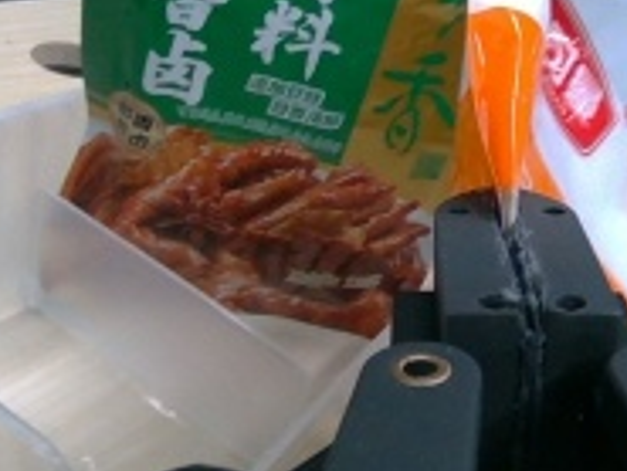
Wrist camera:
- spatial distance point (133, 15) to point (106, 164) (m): 0.063
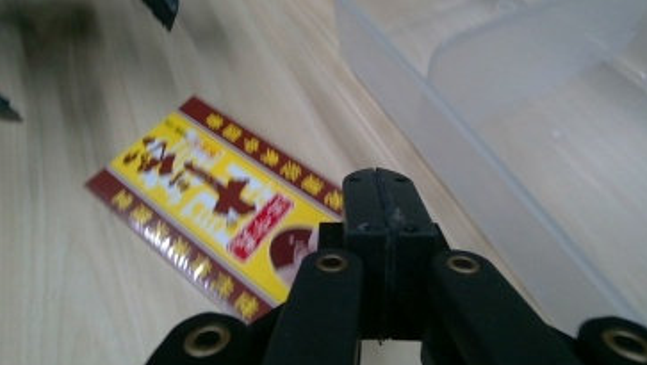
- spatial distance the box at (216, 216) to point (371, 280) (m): 0.083
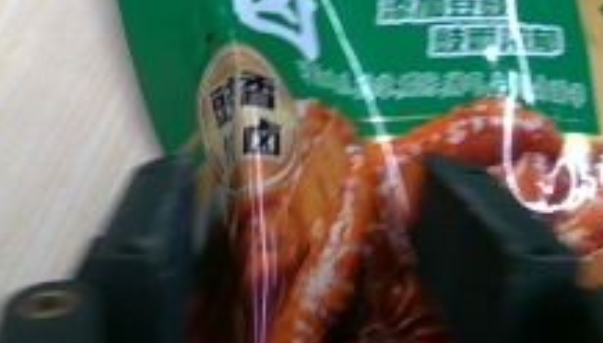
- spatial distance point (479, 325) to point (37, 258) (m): 0.077
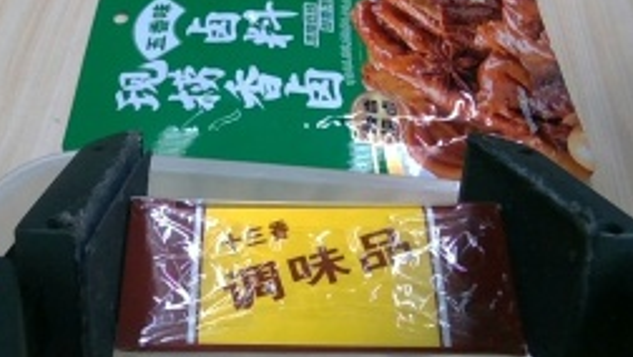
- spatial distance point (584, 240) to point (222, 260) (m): 0.048
